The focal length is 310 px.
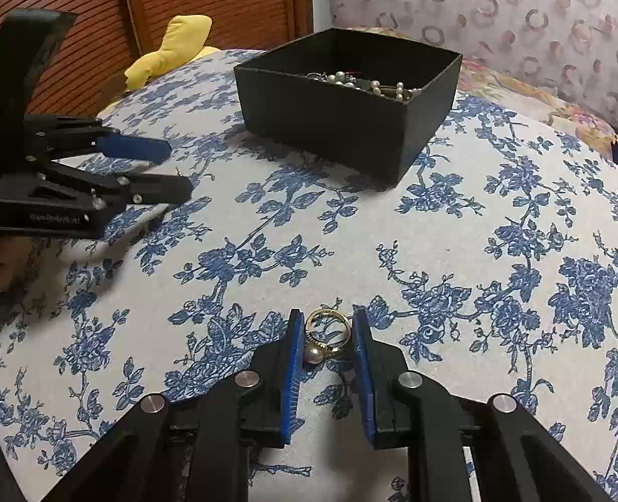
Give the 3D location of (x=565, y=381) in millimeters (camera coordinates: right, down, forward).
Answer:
(120, 63, 99)

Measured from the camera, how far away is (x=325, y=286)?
0.476 feet

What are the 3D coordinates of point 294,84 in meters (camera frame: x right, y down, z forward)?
(-0.010, -0.099, 0.167)

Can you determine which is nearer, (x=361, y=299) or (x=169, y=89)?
(x=361, y=299)

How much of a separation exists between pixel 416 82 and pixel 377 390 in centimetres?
24.8

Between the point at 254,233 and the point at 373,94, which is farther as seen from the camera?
the point at 254,233

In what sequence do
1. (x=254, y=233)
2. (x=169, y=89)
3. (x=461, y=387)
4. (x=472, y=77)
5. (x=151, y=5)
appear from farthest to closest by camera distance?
1. (x=472, y=77)
2. (x=151, y=5)
3. (x=169, y=89)
4. (x=254, y=233)
5. (x=461, y=387)

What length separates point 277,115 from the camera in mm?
196

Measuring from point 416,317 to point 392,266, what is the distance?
29mm

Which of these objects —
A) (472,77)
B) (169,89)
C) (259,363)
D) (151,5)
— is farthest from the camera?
(472,77)

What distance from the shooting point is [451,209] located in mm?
166

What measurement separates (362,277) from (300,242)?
0.122ft

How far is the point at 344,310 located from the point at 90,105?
3.066 feet

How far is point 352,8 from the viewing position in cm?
167.6

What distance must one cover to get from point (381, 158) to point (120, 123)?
0.296m

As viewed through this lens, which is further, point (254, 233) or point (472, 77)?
point (472, 77)

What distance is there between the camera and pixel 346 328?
0.132m

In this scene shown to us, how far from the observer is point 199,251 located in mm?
164

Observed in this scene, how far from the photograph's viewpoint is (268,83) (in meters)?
0.177

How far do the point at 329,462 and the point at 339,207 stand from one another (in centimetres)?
13.0

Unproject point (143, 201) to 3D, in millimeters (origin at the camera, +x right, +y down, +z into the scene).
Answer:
(-95, -28, 159)

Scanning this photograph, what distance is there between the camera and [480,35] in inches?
52.94

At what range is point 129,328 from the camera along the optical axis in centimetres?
13.9
